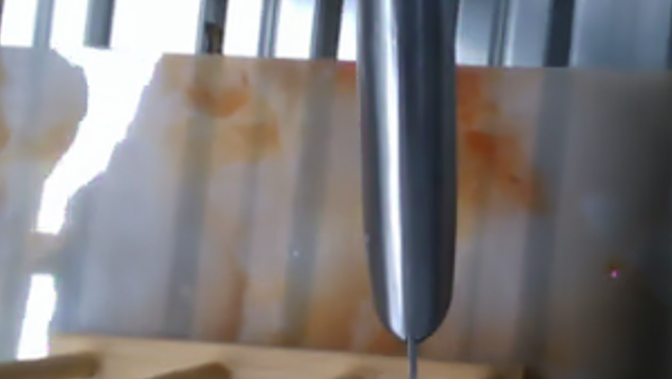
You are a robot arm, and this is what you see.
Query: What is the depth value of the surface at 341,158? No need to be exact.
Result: 348 mm
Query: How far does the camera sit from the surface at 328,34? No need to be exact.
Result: 355 mm
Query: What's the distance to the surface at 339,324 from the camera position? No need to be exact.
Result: 342 mm
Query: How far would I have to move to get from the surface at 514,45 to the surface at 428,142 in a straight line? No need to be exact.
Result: 194 mm
